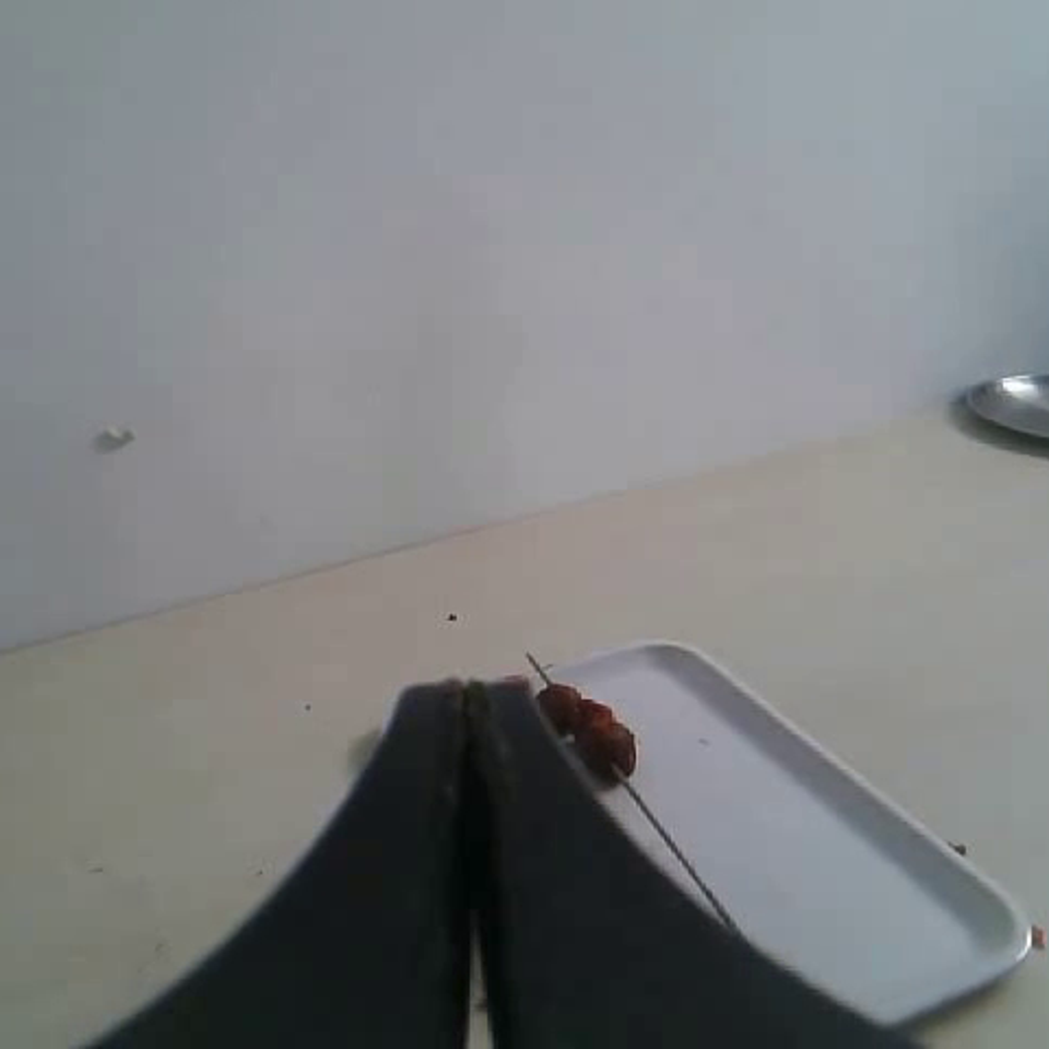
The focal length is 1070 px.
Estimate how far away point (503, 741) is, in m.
0.10
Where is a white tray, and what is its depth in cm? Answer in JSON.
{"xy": [833, 884], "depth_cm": 45.4}
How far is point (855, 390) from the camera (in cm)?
94.2
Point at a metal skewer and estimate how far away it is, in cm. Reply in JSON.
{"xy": [543, 672], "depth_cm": 60.4}
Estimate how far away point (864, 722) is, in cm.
56.3
